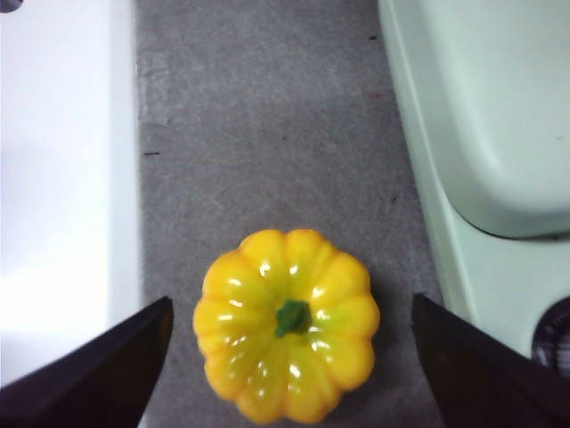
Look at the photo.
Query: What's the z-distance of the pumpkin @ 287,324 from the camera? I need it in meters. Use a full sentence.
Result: The depth of the pumpkin @ 287,324 is 0.150 m.
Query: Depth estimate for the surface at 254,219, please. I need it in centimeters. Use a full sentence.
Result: The distance from the camera to the surface at 254,219 is 22.5 cm.
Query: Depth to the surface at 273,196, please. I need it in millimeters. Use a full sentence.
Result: Looking through the camera, the surface at 273,196 is about 229 mm away.
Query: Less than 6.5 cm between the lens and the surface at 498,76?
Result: no
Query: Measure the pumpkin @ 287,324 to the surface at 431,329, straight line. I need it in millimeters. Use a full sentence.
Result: The vector from the pumpkin @ 287,324 to the surface at 431,329 has a length of 60 mm.
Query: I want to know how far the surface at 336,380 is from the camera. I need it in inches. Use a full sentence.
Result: The surface at 336,380 appears at a camera distance of 5.9 in.
